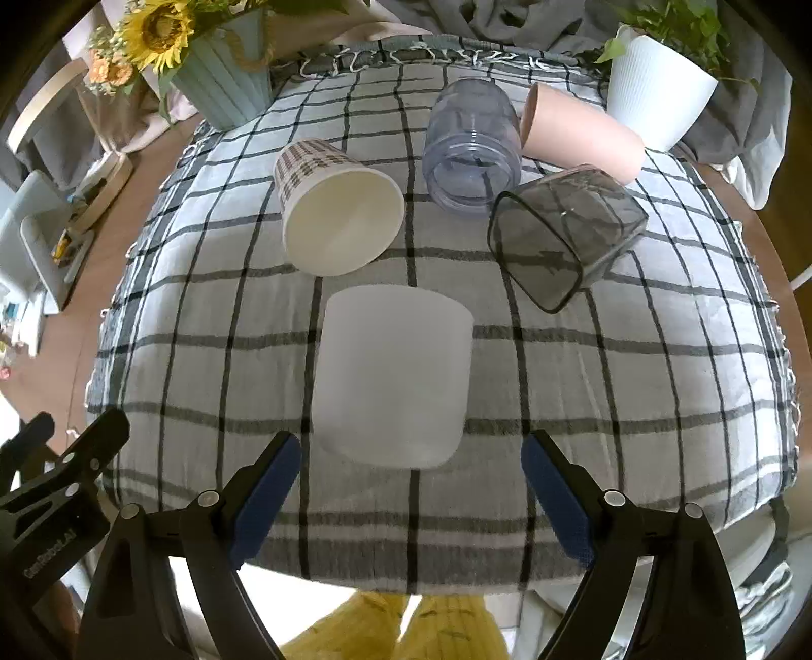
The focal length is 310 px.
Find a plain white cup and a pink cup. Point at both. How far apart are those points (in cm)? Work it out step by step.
Plain white cup: pixel (393, 365), depth ~ 10.7 cm
Pink cup: pixel (565, 131), depth ~ 17.7 cm
Difference across the image ~ 21.4 cm
Depth difference = 17.7 - 10.7 = 7.0 cm
Straight-line distance = sqrt(difference across the image**2 + depth difference**2) = sqrt(21.4**2 + 7.0**2) = 22.5 cm
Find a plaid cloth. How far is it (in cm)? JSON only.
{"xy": [661, 379], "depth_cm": 15.6}
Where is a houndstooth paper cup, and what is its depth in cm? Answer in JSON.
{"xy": [342, 209], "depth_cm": 15.3}
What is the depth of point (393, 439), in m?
0.104
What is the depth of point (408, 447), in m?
0.104
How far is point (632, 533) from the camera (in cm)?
5.2
